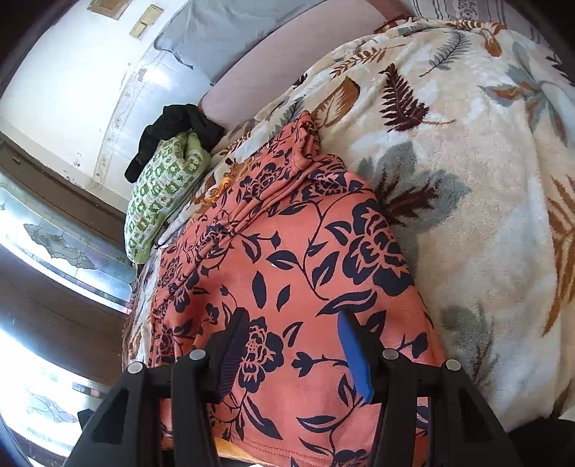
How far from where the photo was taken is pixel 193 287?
0.813ft

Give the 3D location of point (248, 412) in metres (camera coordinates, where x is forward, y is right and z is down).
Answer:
(0.161, -0.040, 0.144)

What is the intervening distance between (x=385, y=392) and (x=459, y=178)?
6.38 inches

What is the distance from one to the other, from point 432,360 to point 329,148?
261 millimetres

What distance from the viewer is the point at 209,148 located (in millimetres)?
619

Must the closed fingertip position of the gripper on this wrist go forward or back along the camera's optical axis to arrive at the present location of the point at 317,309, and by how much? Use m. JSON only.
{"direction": "forward", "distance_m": 0.029}

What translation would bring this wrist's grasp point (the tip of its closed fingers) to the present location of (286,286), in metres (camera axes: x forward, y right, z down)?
(0.057, -0.006, -0.009)

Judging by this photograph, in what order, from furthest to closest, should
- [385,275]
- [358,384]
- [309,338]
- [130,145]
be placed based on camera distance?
[130,145] > [309,338] > [385,275] > [358,384]

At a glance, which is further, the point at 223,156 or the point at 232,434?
the point at 223,156

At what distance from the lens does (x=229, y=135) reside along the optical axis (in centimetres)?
59.0

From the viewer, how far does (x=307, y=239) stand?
0.582ft

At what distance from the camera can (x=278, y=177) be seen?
0.280 metres

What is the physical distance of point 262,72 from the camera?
463 mm

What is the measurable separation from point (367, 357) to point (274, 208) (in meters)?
0.220

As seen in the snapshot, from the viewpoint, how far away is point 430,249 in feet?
0.422

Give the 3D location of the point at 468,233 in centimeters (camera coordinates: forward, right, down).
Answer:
(11.2, 11.8, -1.3)

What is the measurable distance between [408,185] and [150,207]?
2.377 feet

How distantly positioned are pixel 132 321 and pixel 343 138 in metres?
0.848

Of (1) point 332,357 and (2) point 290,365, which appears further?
(2) point 290,365

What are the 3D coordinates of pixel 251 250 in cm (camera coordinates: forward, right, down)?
(21.2, -3.9, -0.3)

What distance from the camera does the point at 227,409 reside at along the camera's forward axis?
0.584 ft

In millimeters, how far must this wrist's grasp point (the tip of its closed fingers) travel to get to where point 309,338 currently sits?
37

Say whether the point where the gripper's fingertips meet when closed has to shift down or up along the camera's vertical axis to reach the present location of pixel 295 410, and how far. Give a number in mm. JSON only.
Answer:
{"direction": "down", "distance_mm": 81}

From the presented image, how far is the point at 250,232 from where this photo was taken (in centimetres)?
21.5

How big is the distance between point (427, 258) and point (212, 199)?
44.7 centimetres

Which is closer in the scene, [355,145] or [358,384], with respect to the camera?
[358,384]

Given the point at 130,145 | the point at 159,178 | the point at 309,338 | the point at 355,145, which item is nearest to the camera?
the point at 309,338
